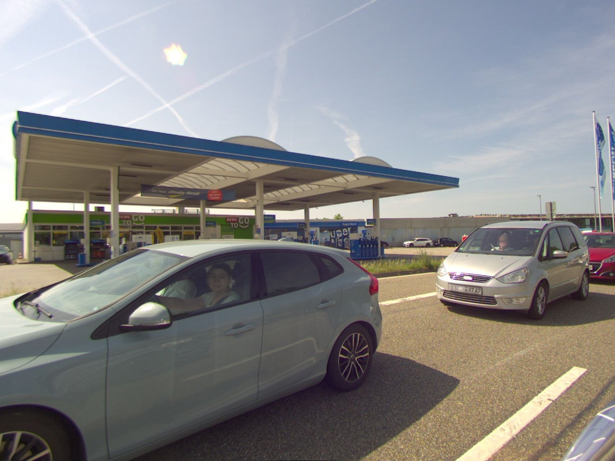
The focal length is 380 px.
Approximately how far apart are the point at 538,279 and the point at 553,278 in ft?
2.04

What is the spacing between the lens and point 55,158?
1605 cm

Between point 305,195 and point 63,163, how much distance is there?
18.1 m

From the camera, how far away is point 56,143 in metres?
13.9

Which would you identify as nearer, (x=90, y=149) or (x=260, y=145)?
(x=90, y=149)

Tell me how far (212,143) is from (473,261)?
1235 cm

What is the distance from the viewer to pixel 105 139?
540 inches

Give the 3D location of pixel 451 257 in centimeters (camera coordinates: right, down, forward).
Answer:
(278, 51, 740)

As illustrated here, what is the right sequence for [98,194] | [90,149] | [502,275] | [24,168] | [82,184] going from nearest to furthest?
[502,275]
[90,149]
[24,168]
[82,184]
[98,194]

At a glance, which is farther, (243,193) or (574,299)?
(243,193)

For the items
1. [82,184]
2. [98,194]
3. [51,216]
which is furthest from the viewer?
[51,216]

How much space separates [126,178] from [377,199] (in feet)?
57.6

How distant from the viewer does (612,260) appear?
10993 mm

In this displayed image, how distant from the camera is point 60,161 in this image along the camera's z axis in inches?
658

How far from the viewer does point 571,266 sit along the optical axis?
7469mm

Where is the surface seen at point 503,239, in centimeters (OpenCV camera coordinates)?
(430, 19, 841)

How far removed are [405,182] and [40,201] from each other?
1100 inches

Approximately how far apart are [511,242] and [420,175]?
16685mm

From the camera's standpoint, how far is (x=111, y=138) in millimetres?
13837

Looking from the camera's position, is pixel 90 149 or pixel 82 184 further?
pixel 82 184

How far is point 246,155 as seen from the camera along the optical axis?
17258 mm

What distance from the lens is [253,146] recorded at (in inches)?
691

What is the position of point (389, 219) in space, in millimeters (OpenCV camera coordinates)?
(13126, -1721, 61461)
